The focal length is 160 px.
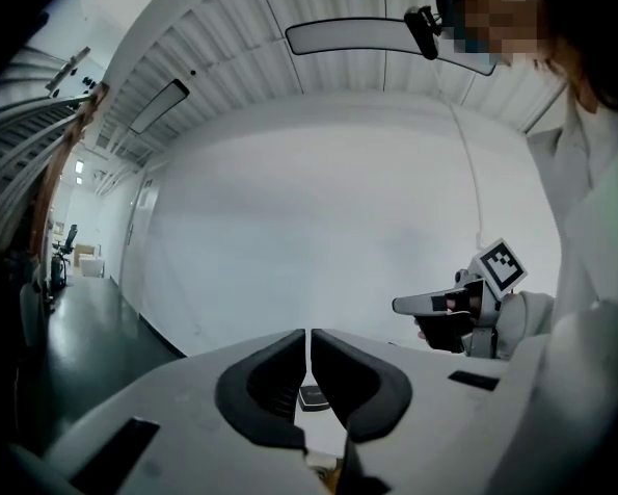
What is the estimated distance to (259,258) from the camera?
917mm

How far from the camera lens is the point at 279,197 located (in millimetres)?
957

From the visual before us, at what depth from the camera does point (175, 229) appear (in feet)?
3.93

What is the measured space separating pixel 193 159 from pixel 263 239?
1362 mm

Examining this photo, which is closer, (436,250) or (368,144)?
(436,250)

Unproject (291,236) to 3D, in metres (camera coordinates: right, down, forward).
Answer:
(-0.100, -0.063, 0.888)

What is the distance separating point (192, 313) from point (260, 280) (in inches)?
27.58

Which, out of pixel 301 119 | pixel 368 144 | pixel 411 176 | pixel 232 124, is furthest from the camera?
pixel 232 124

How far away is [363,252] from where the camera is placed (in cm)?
77.6

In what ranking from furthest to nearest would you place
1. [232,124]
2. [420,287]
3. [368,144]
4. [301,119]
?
[232,124] → [301,119] → [368,144] → [420,287]

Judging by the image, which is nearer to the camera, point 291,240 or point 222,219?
point 291,240

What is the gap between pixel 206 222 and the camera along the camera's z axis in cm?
109.3

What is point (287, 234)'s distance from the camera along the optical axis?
898mm

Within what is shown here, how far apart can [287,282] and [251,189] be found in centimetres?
68.2

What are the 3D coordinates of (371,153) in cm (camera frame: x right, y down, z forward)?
(38.5, -58.0, 86.0)

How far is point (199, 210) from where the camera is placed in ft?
3.73

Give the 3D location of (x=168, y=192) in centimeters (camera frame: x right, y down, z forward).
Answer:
(-156.2, -63.1, 135.6)

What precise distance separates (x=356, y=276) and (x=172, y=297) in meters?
1.50

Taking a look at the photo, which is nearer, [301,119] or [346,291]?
[346,291]

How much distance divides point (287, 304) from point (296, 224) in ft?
1.49

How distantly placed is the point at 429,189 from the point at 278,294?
103.6 cm

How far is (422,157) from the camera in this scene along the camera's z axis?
777 millimetres

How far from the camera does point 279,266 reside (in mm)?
874
